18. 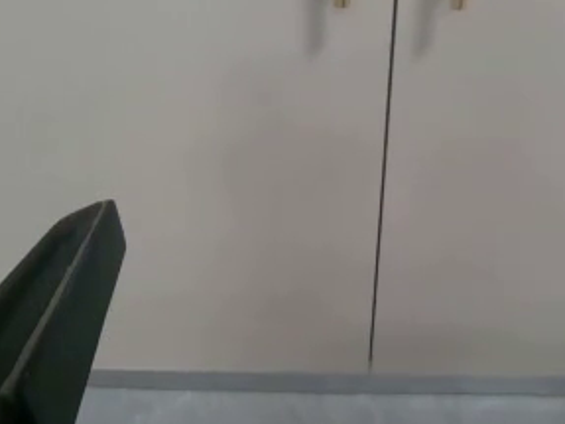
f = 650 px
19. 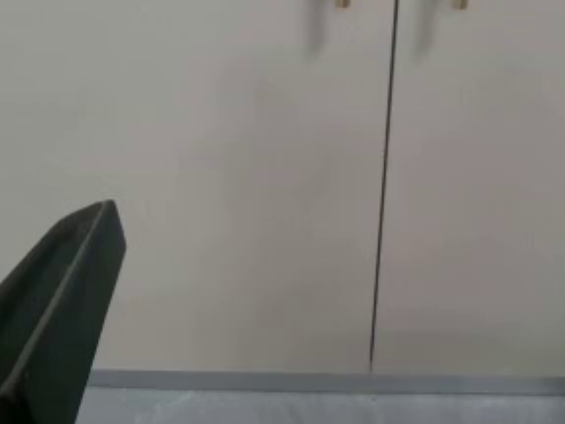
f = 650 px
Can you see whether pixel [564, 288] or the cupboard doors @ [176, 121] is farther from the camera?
pixel [564, 288]

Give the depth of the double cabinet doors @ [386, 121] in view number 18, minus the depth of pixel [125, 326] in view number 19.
-7.7 inches

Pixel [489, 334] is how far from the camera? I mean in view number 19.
27.8 inches

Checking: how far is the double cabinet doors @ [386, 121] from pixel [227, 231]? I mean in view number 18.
7.6 inches

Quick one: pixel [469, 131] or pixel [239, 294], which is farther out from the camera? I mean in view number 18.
pixel [239, 294]

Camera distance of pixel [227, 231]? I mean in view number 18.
24.9 inches

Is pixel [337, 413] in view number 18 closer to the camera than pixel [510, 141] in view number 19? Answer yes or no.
no

